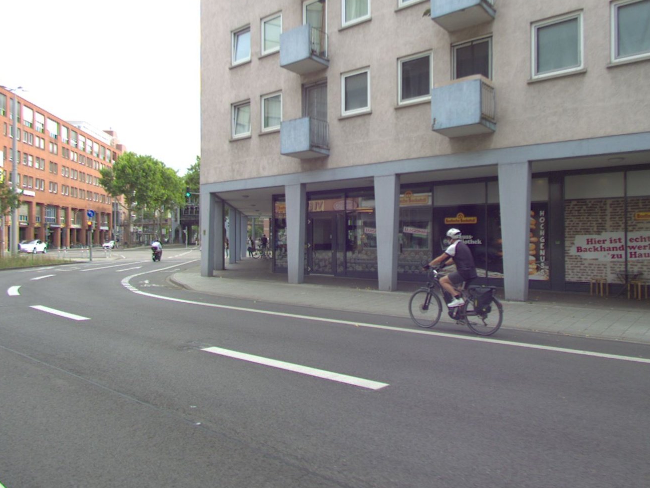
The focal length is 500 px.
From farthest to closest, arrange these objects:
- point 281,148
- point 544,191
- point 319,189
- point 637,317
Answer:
point 319,189
point 281,148
point 544,191
point 637,317

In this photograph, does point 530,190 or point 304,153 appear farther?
point 304,153

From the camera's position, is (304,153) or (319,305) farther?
(304,153)

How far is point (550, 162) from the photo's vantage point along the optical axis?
43.4 ft

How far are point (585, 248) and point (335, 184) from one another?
27.8ft

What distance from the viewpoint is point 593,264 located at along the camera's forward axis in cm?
1384

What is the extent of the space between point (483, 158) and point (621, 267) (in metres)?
4.83

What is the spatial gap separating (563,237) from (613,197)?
165 cm

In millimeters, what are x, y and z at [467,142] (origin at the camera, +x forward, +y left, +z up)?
(13022, -3755, 2603)

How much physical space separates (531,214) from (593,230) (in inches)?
117

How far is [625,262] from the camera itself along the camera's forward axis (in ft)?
43.9

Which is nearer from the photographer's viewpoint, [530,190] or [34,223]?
[530,190]

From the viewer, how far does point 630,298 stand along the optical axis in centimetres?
1247

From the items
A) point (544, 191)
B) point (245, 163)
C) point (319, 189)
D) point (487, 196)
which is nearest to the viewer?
point (544, 191)

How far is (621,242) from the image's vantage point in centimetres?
1340

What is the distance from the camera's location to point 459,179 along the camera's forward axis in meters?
16.3

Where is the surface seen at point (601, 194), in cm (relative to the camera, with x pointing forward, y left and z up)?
(1367, -763, 133)

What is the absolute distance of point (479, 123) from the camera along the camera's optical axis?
39.3ft

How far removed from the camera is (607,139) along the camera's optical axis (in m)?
10.9

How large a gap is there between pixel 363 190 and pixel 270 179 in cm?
359

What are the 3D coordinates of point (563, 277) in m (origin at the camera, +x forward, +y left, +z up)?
(14.37, -6.88, -0.94)

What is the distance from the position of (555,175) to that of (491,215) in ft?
7.35

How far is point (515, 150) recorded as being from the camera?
12.2 m
